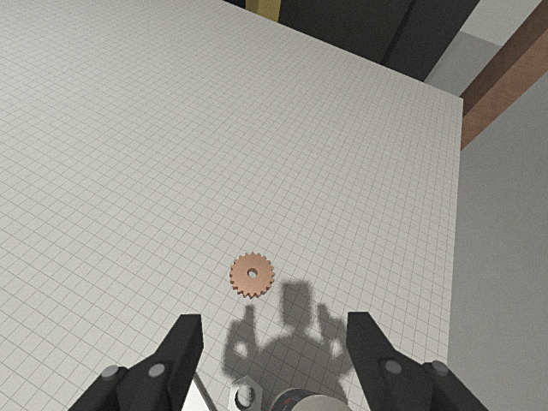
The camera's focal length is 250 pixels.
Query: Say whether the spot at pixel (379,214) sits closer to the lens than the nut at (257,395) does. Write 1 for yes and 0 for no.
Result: 0
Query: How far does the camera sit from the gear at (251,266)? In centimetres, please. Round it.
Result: It's about 32 cm away.
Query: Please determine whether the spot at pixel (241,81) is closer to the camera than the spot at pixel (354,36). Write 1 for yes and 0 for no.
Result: 1
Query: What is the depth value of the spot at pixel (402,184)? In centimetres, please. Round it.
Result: Roughly 46 cm from the viewpoint.
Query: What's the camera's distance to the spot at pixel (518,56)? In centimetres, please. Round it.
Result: Estimated at 107 cm.
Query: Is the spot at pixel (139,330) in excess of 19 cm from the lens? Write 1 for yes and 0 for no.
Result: 1
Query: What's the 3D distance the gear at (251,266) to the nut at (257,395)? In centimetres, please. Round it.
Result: Somewhere around 13 cm.
